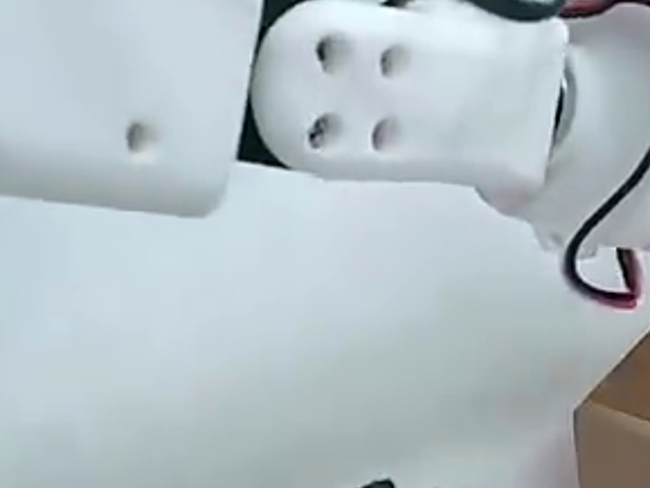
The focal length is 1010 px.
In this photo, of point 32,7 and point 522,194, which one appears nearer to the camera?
point 32,7

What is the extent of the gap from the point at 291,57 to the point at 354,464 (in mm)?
190

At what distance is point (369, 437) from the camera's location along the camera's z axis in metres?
0.32

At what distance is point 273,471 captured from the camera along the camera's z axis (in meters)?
0.31

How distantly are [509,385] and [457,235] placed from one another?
104mm

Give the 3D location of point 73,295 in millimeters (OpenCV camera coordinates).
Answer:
(-105, 23, 444)

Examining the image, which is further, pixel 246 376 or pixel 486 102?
pixel 246 376

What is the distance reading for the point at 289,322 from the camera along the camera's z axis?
0.39 metres

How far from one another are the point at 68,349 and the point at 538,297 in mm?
183

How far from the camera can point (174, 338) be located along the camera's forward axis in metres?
0.40

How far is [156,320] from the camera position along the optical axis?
0.41 metres

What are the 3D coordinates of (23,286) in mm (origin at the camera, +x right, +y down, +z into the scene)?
(-129, 20, 463)

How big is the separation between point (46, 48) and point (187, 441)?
0.750ft

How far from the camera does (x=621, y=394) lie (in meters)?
0.24

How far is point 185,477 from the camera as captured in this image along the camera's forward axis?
1.057ft

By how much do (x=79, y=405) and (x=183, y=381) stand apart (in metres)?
0.04

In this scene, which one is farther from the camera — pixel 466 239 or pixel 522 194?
pixel 466 239

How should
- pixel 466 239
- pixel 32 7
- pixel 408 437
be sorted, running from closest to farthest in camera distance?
pixel 32 7, pixel 408 437, pixel 466 239

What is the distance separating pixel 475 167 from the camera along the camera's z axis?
0.16 metres

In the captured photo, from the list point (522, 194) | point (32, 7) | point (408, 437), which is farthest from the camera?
point (408, 437)

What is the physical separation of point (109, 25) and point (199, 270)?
31.3cm

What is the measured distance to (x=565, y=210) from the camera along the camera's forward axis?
0.19 m

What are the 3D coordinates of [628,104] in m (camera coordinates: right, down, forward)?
(0.053, -0.025, 0.177)
